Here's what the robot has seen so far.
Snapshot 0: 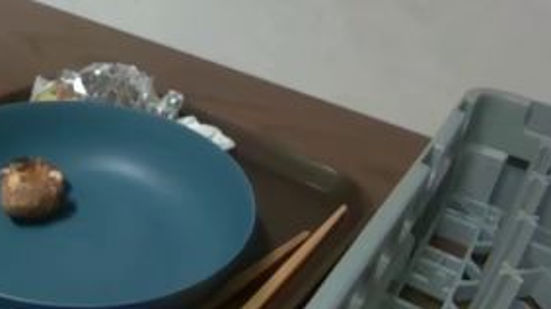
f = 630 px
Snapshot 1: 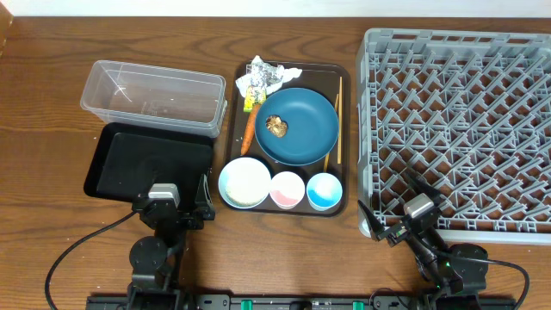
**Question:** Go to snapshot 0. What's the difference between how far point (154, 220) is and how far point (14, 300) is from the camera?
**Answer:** 14.1 centimeters

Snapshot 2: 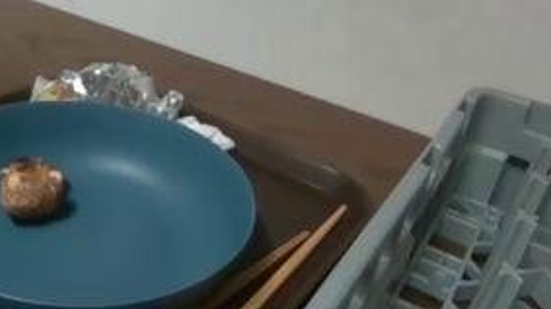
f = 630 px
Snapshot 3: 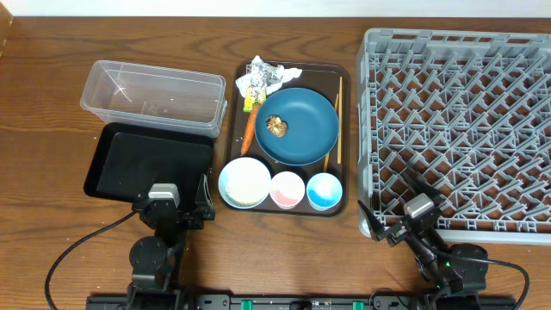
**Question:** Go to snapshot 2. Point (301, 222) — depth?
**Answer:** 45.0 centimeters

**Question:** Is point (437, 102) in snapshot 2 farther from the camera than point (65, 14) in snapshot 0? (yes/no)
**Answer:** No

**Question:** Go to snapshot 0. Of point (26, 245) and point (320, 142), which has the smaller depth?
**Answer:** Point (26, 245)

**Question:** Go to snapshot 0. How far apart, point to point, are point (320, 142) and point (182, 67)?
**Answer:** 18.8 centimeters

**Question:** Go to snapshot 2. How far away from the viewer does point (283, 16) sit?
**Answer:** 65.0 centimeters

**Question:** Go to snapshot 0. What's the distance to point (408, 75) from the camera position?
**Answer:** 62.2 centimeters

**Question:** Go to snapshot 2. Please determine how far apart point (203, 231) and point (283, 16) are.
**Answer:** 32.9 centimeters

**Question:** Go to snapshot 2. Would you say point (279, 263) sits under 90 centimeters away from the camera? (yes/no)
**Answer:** Yes

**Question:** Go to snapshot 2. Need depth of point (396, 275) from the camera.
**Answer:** 34.9 centimeters

